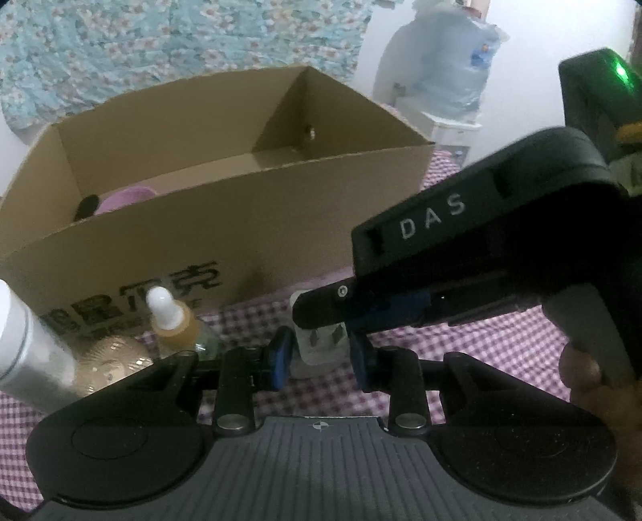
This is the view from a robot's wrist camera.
### Can you tell me whether the spot at [157, 170] or the spot at [137, 380] is closer to the camera? Answer in JSON.
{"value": "spot at [137, 380]"}

### For this image, determine the depth of the spot at [164, 148]. [centimeters] Answer in JSON.
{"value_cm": 28.8}

### By how much does the camera's distance to the spot at [222, 258] exceed its distance to the spot at [207, 341] (centimeters)? Answer in JSON.
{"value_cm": 2.5}

### What depth would a depth sensor at the camera report for the spot at [306, 43] (centimeters)? Answer in JSON.
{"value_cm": 75.3}

### Distance from the spot at [164, 148] to the spot at [306, 43] (centimeters)? Answer in JSON.
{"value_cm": 73.5}

### Along the viewing direction, how far away is the spot at [171, 319] (centimeters)? Answer in JSON.
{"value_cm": 11.9}

### Can you measure the spot at [137, 380] to the spot at [171, 319] (centimeters)? Answer in JSON.
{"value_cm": 4.9}

### What's the straight distance from the spot at [222, 258] over to the spot at [157, 170] (centimeters)? Answer in JSON.
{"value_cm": 21.4}

